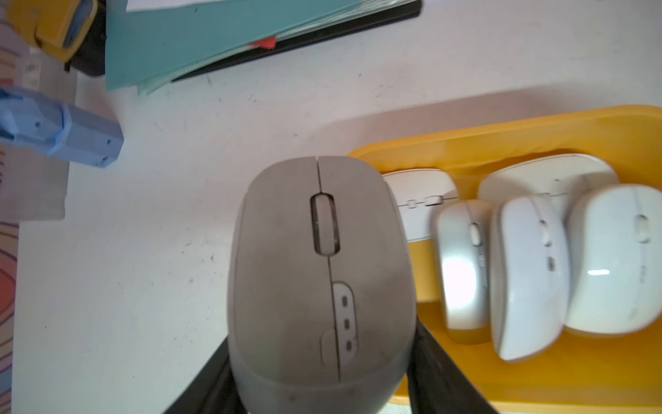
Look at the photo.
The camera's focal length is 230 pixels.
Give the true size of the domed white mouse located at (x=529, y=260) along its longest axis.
4.0 in
